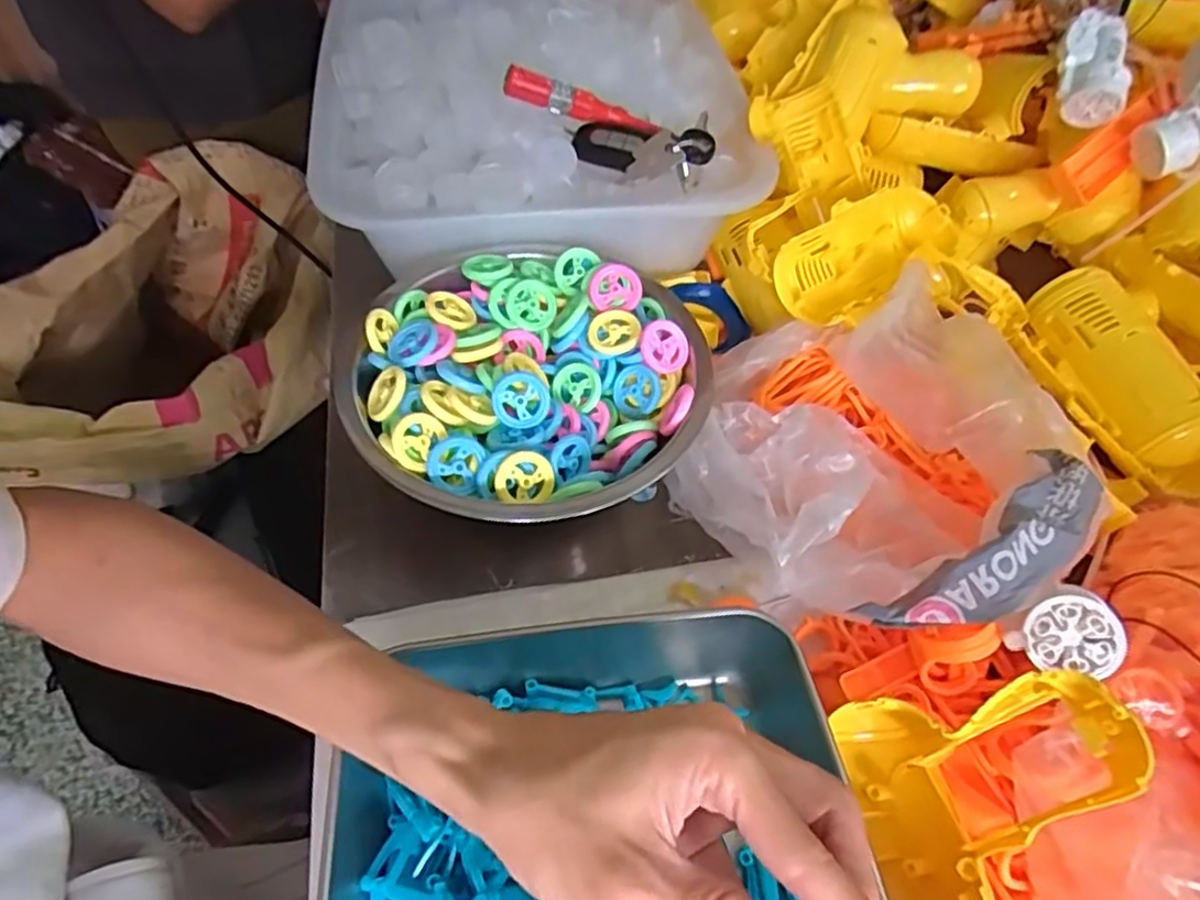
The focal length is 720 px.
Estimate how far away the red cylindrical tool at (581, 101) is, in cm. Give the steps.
Edge pixels: (504, 77), (657, 133)
Real span across the line of sight ≈ 10.5 cm
Apparent span = √((657 - 504)² + (133 - 77)²) = 163 px
Depth = focal length × real span / apparent span = 720 × 10.5 / 163 = 46.4 cm
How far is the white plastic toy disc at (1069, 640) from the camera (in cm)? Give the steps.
Edge pixels: (1022, 634), (1127, 634)
Real span across the line of sight ≈ 4.3 cm
Apparent span = 1127 - 1022 = 105 px
Depth = focal length × real span / apparent span = 720 × 4.3 / 105 = 29.5 cm
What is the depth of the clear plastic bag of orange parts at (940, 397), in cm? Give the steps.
Edge pixels: (739, 346), (1035, 601)
Real span across the line of sight ≈ 20.2 cm
Apparent span = √((1035 - 739)² + (601 - 346)²) = 391 px
Depth = focal length × real span / apparent span = 720 × 20.2 / 391 = 37.2 cm
